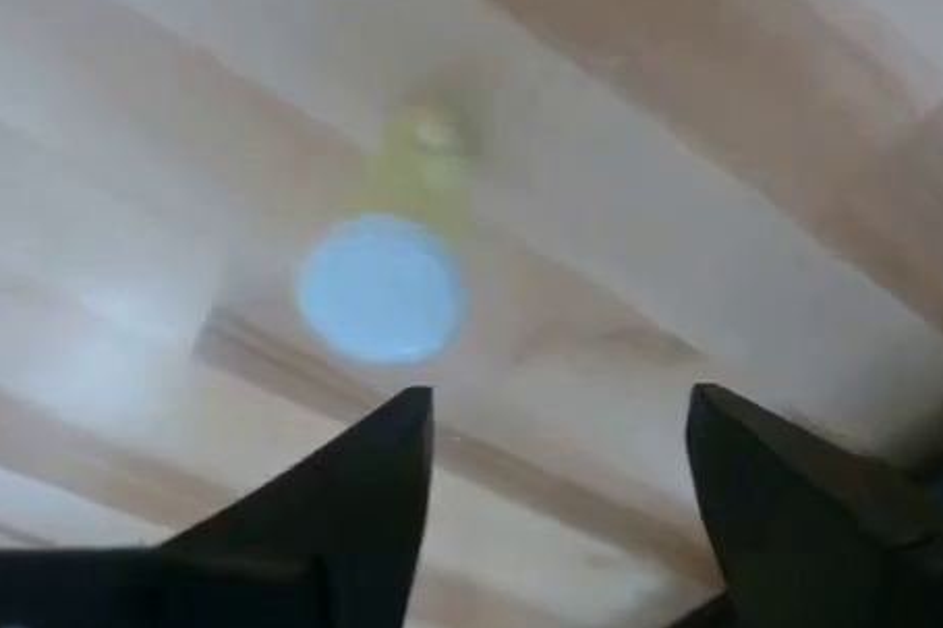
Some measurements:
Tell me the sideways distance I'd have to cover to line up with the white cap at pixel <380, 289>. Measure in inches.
left: 1.2 inches

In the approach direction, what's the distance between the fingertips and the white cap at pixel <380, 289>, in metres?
about 0.006 metres

